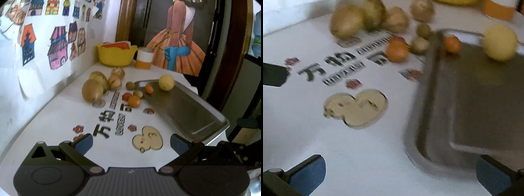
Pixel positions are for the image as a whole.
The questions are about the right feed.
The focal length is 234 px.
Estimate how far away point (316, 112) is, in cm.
24.2
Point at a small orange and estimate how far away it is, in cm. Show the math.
Location: (452, 43)
Edge pixels: (452, 34), (452, 54)
Apparent size = 54 − 34 = 20 px
Real size ≈ 3.1 cm
Depth = focal length × real size ÷ apparent size = 234 × 3.1 ÷ 20 = 36.3 cm
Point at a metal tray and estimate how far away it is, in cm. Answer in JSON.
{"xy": [497, 110], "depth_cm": 26.1}
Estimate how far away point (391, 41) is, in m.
0.33
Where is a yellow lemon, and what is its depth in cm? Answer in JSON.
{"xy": [500, 41], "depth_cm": 32.2}
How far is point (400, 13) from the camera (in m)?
0.37
